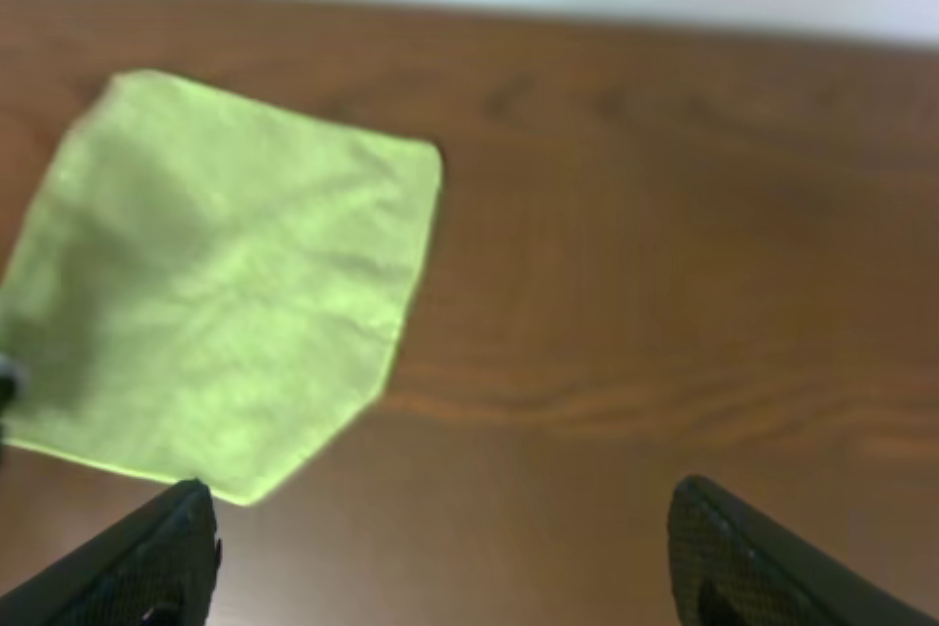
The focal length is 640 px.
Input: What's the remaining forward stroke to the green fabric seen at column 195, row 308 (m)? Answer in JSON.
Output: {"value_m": 0.360}
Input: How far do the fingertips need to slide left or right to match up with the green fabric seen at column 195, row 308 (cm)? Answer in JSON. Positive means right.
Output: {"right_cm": -18.2}
